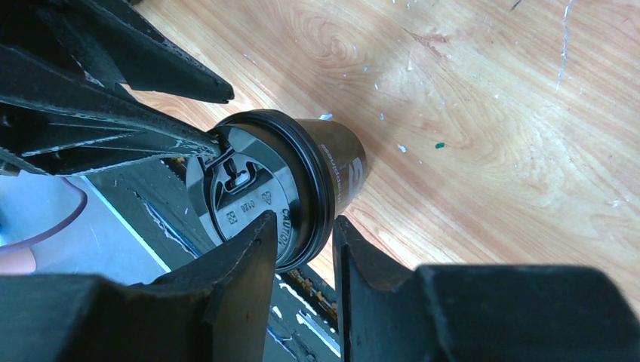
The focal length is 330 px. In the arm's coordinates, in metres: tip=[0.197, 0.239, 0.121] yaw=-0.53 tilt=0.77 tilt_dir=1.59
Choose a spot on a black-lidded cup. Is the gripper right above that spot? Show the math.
Black-lidded cup: pixel (287, 170)
Where the gripper would land: (304, 217)
Error right in the picture ~ -0.006 m
Error up in the picture ~ 0.023 m
Picture right, in the arm's axes = (cos(yaw), sin(yaw)) = (cos(-0.53), sin(-0.53)) = (0.863, -0.506)
Picture up, in the arm's axes = (-sin(yaw), cos(yaw)) = (0.506, 0.863)
Move = error right * picture right + error up * picture up = -0.006 * (0.863, -0.506) + 0.023 * (0.506, 0.863) = (0.006, 0.023) m
New position = tip + move = (0.197, 0.239) + (0.006, 0.023) = (0.203, 0.262) m
Distance to move = sqrt(0.006**2 + 0.023**2) = 0.024 m
Lined up (within 0.02 m)? 0.024 >= 0.02, so no
